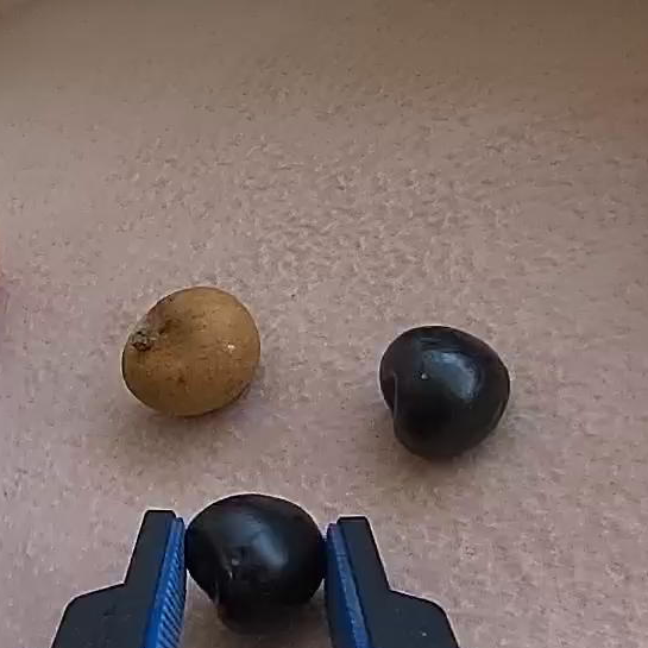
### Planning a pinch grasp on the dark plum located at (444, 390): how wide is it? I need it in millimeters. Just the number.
23

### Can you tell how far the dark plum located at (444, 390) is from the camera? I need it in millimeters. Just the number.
126

